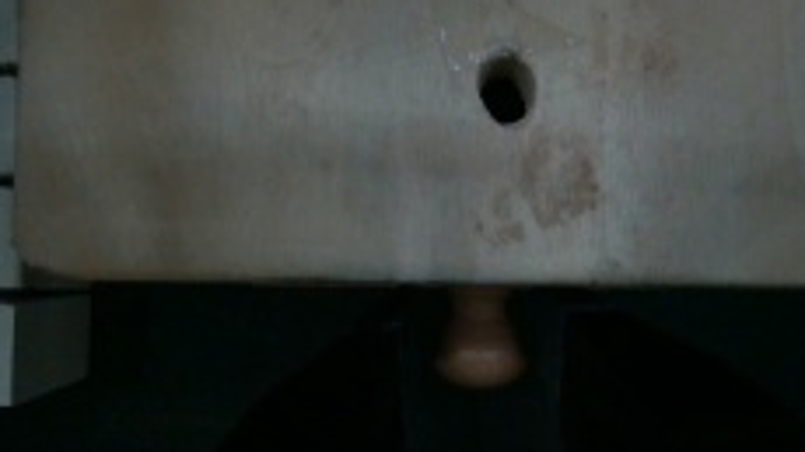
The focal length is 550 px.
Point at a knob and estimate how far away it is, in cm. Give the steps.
Pixel: (467, 338)
Edges: (446, 336), (516, 336)
Size in the image = 516 − 446 = 70 px
Real size ≈ 1.7 cm
Distance = focal length × real size / size in the image = 550 × 1.7 / 70 = 13.4 cm
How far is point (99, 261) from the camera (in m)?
0.08
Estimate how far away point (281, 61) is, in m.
0.08
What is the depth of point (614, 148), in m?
0.09
